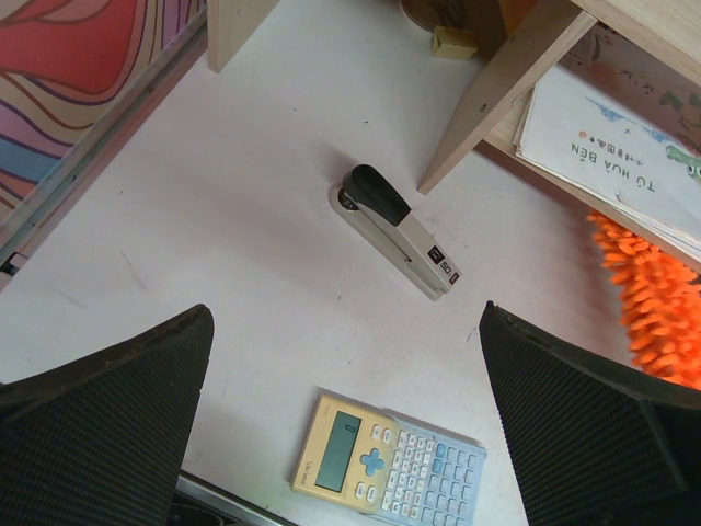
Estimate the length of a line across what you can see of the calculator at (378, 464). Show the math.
True size ≈ 15.7 cm
Edge pixels: (306, 442), (476, 496)
Size in the image = √((476 − 306)² + (496 − 442)²) = 178 px
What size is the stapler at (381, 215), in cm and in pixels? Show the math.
True size ≈ 14.2 cm
Edge pixels: (344, 178), (451, 286)
Size in the image = √((451 − 344)² + (286 − 178)²) = 152 px
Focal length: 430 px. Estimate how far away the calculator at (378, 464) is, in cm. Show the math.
Depth = focal length × true size / size in the image = 430 × 15.7 / 178 = 37.9 cm
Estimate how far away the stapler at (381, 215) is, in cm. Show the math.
Depth = focal length × true size / size in the image = 430 × 14.2 / 152 = 40.2 cm
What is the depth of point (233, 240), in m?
0.395
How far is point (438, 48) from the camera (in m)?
0.519
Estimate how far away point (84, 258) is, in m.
0.356
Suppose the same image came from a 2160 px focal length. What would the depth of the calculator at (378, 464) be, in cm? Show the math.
Depth = focal length × true size / size in the image = 2160 × 15.7 / 178 = 190.5 cm
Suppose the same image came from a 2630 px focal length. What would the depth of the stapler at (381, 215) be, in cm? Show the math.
Depth = focal length × true size / size in the image = 2630 × 14.2 / 152 = 245.7 cm
